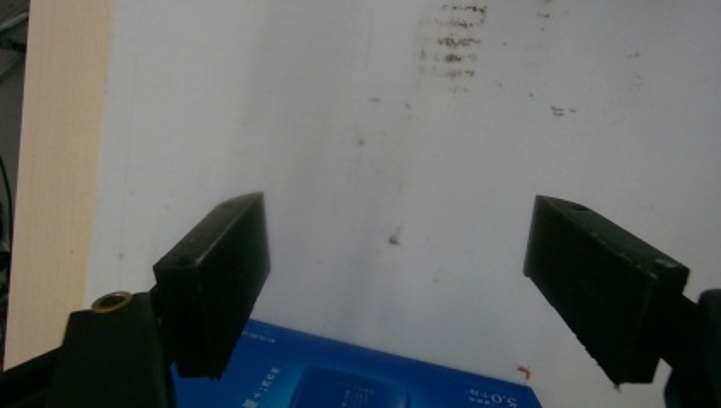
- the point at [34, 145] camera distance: 326 mm
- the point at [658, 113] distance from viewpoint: 241 mm
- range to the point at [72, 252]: 328 mm
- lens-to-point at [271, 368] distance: 226 mm
